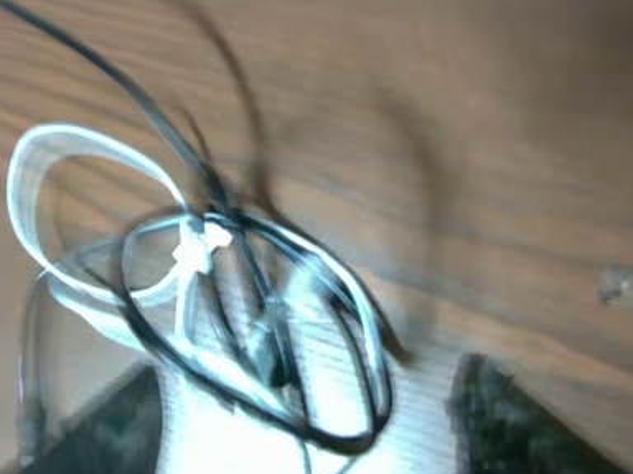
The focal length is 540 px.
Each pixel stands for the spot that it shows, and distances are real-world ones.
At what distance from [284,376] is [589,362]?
0.432 ft

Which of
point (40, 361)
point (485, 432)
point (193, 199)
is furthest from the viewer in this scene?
point (40, 361)

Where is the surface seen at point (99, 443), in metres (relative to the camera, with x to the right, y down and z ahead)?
(-0.028, 0.027, 0.069)

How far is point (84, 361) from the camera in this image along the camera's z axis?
28.9 centimetres

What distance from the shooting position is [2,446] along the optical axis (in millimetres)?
309

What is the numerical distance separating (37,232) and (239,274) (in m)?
0.125

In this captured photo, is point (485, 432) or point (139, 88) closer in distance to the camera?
point (485, 432)

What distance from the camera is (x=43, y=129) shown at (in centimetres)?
28.7

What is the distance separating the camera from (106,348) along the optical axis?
0.932 ft

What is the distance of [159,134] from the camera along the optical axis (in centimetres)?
26.7

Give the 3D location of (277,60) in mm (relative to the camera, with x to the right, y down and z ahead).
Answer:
(-18, -83, 248)

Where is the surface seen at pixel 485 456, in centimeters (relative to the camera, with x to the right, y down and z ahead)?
(2.7, 3.5, 8.7)

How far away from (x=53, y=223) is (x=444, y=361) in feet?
0.709

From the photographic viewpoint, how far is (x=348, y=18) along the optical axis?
0.780ft

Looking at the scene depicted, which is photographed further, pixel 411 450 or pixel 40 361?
pixel 40 361

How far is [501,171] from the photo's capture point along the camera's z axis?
224mm

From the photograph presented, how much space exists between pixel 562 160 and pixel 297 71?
12.1 centimetres

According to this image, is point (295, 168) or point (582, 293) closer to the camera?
point (582, 293)

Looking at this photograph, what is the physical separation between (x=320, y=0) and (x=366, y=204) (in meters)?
0.096

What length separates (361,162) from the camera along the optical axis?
0.240 metres

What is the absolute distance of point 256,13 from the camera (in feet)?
0.819

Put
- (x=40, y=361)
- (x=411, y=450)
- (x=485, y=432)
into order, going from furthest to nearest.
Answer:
(x=40, y=361) > (x=411, y=450) > (x=485, y=432)

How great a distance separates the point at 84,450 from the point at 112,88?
24.5cm
